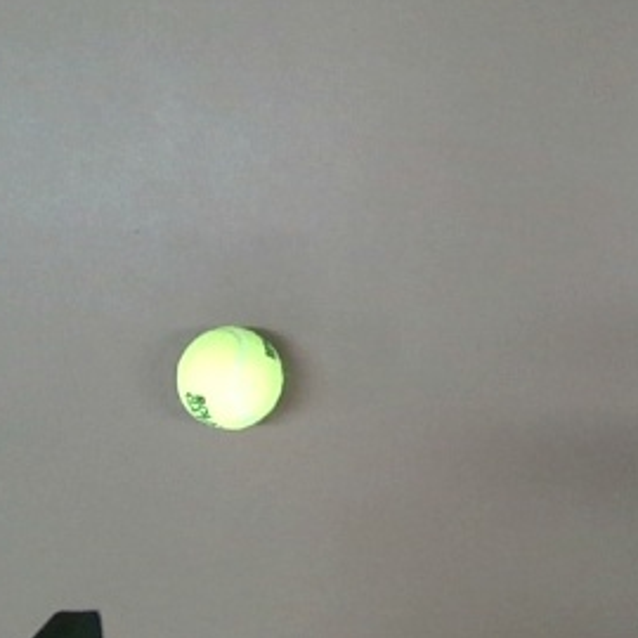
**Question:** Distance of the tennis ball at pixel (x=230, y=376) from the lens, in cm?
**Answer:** 58.6

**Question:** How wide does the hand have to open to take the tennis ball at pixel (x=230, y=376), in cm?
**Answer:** 6.6

